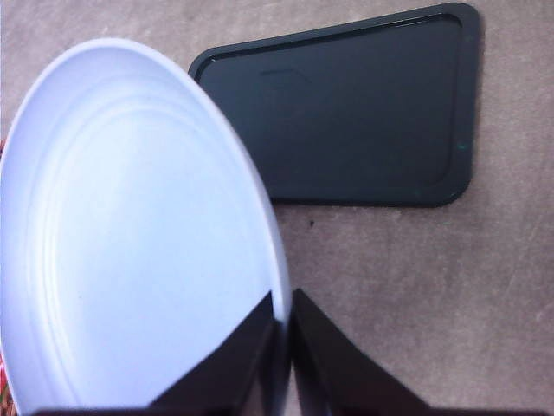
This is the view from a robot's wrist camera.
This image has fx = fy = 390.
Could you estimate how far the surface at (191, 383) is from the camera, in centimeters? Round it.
7 centimeters.

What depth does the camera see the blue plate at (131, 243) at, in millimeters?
180 millimeters.

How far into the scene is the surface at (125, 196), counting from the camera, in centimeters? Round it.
18 centimeters.

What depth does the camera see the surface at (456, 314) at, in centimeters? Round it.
22 centimeters.

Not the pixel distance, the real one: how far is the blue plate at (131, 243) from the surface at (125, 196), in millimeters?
22 millimeters.

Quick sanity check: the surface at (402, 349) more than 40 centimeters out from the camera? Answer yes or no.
No.

